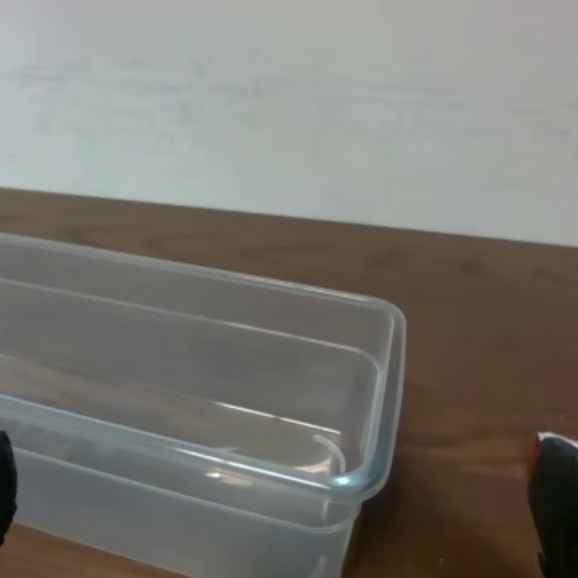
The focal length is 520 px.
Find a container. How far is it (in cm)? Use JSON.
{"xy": [188, 386], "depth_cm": 34.7}
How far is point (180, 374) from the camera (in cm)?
34.4
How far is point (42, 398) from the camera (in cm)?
34.9
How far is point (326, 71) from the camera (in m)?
0.531
